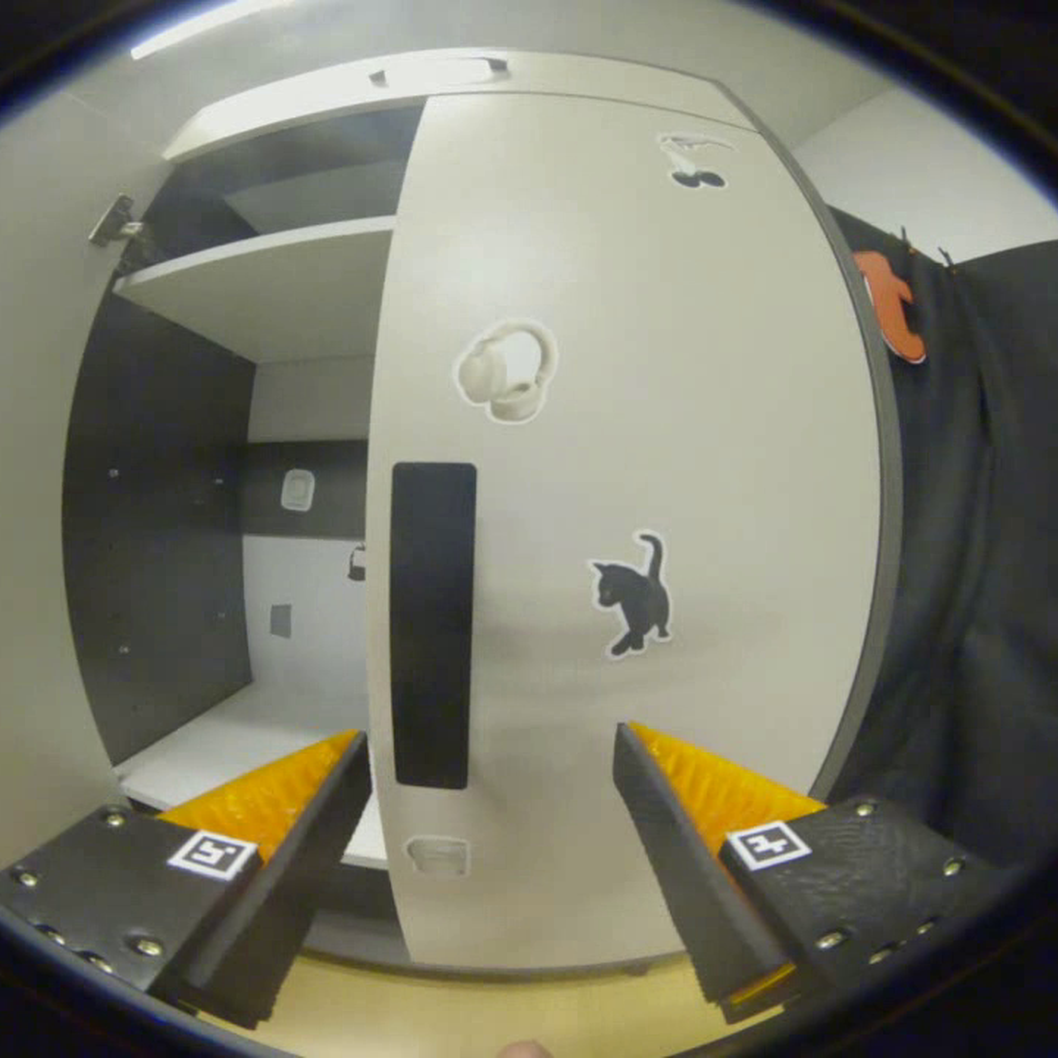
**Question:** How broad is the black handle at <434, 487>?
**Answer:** 2.9 centimeters.

